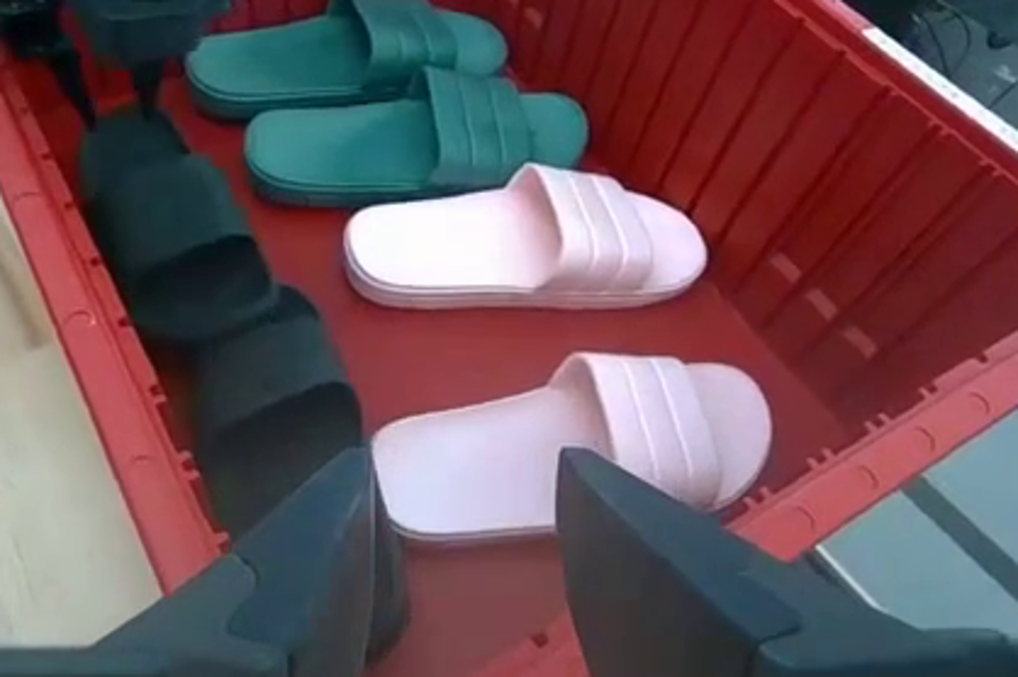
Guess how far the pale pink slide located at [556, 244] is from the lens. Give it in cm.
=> Roughly 51.6 cm.
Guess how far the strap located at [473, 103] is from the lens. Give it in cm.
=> Roughly 57.3 cm.
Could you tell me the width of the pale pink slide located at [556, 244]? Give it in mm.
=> It's about 97 mm across.
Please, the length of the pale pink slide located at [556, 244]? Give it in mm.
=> Estimated 256 mm.
